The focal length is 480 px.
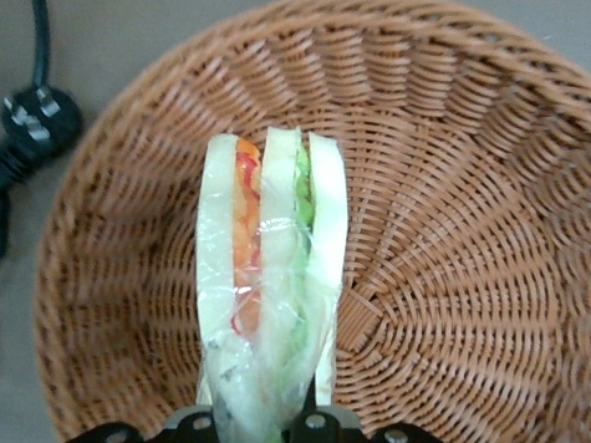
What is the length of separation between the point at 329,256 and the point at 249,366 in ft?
0.135

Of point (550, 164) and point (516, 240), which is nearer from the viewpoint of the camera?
point (550, 164)

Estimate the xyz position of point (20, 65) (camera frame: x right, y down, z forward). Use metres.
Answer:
(-0.160, -0.091, 0.286)

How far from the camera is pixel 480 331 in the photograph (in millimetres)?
234

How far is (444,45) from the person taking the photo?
0.199 m

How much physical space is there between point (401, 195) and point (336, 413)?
13.8 cm

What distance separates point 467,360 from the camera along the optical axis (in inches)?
9.36

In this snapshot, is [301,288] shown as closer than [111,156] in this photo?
Yes

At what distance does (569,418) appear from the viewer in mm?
223

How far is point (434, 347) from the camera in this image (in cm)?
24.1

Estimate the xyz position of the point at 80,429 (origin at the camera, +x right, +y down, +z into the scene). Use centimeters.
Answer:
(-10.4, 10.1, 23.3)

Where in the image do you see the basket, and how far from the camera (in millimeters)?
[493, 213], 233 millimeters

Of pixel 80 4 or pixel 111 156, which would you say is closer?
pixel 111 156

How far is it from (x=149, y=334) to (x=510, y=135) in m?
0.212

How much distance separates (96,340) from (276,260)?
0.149 meters

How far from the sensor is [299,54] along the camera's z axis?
0.218 m

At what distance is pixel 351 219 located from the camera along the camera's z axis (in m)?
0.245

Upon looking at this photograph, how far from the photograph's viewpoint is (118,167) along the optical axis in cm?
23.1
